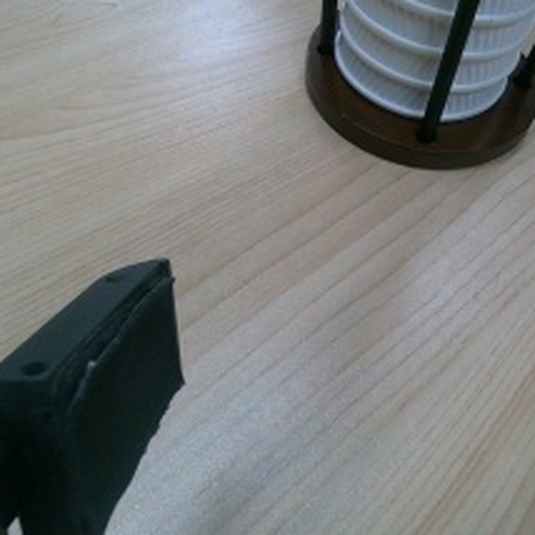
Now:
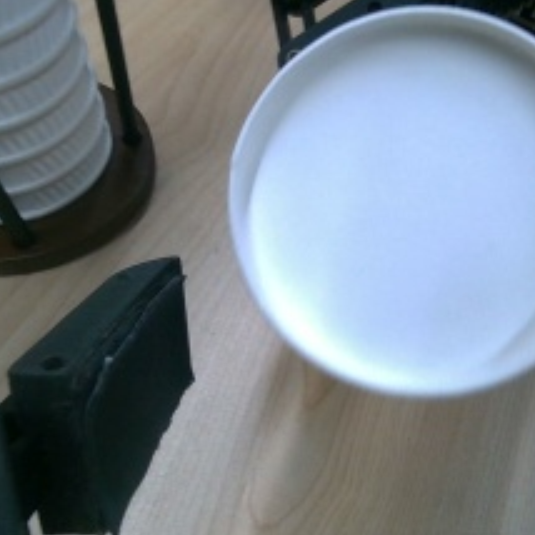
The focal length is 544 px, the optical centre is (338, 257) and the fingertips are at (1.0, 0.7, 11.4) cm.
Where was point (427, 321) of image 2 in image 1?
out of view
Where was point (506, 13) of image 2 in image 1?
out of view
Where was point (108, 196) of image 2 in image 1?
[496, 123]
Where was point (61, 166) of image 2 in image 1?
[484, 79]
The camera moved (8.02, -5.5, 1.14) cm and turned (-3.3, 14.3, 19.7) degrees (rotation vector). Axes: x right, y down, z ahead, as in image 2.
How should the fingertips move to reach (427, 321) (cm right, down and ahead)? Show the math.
Same point in image 1: out of view, so can't triangulate
Estimated depth ≈ 11.1 cm
Right of the camera = (x − centre x) × depth / focal length = (427 − 338) × 11.1 / 544 = 1.8 cm
Down from the camera = (y − centre y) × depth / focal length = (321 − 257) × 11.1 / 544 = 1.3 cm
Offset = (right, down, depth) − fingertips = (1.8, 1.3, 11.1) − (1.0, 0.7, 11.4) = (0.8, 0.6, -0.3) cm
Is that point where the fingertips would close? yes
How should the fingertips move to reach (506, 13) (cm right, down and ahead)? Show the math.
Same point in image 1: out of view, so can't triangulate
Estimated depth ≈ 13.3 cm
Right of the camera = (x − centre x) × depth / focal length = (506 − 338) × 13.3 / 544 = 4.1 cm
Down from the camera = (y − centre y) × depth / focal length = (13 − 257) × 13.3 / 544 = -6.0 cm
Offset = (right, down, depth) − fingertips = (4.1, -6.0, 13.3) − (1.0, 0.7, 11.4) = (3.1, -6.7, 1.9) cm
Is that point where the fingertips would close? no
